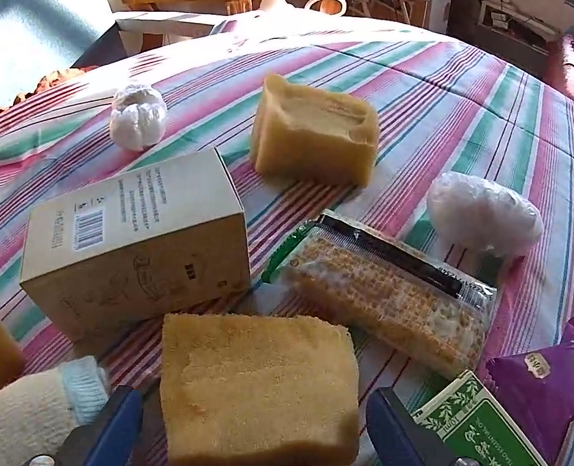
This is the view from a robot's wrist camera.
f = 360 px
Going by depth from the camera, is pixel [90, 339] the nearer one relative to the big yellow sponge at [258, 400]?
1) No 2) Yes

1

Going by depth from the camera, is the striped cloth at [521, 128] the nearer one relative to pixel [239, 446]?
1) Yes 2) No

2

Going by depth from the camera, is pixel [340, 211] the nearer one relative to pixel [34, 251]?
1) No 2) Yes

1

Going by depth from the camera, is pixel [248, 439] the nearer one relative to pixel [434, 163]?
1) No 2) Yes

2

how far away is pixel [517, 43] from the camera in this shot
1) 12734 millimeters 2) 3388 millimeters 3) 1748 millimeters 4) 6568 millimeters

3

The big yellow sponge at [258, 400] and the striped cloth at [521, 128]: distance?
1) 194 millimeters 2) 53 millimeters 3) 101 millimeters 4) 372 millimeters

4

